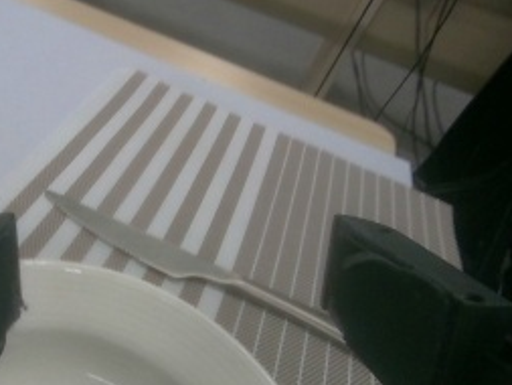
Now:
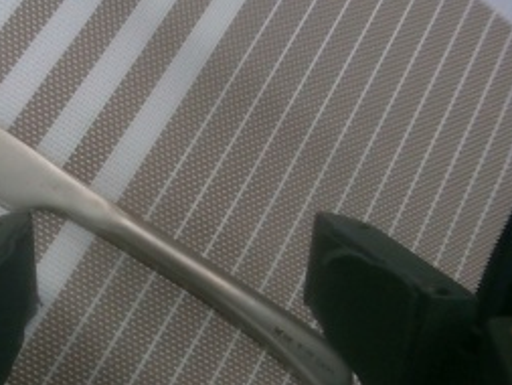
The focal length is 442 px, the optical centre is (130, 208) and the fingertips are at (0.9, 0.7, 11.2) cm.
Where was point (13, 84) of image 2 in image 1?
[159, 220]
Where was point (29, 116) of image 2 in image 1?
[170, 235]
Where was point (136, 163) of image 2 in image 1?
[235, 254]
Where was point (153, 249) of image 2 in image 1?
[261, 295]
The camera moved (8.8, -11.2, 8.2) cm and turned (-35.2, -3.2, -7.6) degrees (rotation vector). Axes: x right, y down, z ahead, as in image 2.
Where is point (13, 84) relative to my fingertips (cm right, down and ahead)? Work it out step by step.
In image 1: (159, 220)
Lens distortion: small
Corrected for the turn = (159, 220) rotated by (35.2, 3.2, 7.6) degrees = (212, -79)
Parallax in x = 212 - 13 = 199 px
Pixels from centre = 212 - 130 = 82 px
Depth = (focal length * move right - pixels from centre * move ahead) / parallax = (442 * 8.8 - 82 * 8.2) / 199 = (3889.6 - 672.4) / 199 = 3217.2 / 199 = 16.2 cm
Right of the camera = (x - centre x) * depth / focal length = (13 - 130) * 16.2 / 442 = -4.3 cm
Down from the camera = (y - centre y) * depth / focal length = (84 - 208) * 16.2 / 442 = -4.5 cm
From the fingertips = (right, down, depth) - fingertips = (-4.3, -4.5, 16.2) - (0.9, 0.7, 11.2) = (-5.2, -5.2, 5.0) cm
Between the fingers? no
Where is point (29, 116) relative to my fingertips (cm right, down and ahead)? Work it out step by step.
In image 1: (170, 235)
Lens distortion: small
Corrected for the turn = (170, 235) rotated by (35.2, 3.2, 7.6) degrees = (221, -56)
Parallax in x = 221 - 29 = 192 px
Pixels from centre = 221 - 130 = 91 px
Depth = (focal length * move right - pixels from centre * move ahead) / parallax = (442 * 8.8 - 91 * 8.2) / 192 = (3889.6 - 746.2) / 192 = 3143.4 / 192 = 16.4 cm
Right of the camera = (x - centre x) * depth / focal length = (29 - 130) * 16.4 / 442 = -3.7 cm
Down from the camera = (y - centre y) * depth / focal length = (116 - 208) * 16.4 / 442 = -3.4 cm
From the fingertips = (right, down, depth) - fingertips = (-3.7, -3.4, 16.4) - (0.9, 0.7, 11.2) = (-4.6, -4.1, 5.2) cm
Between the fingers? no
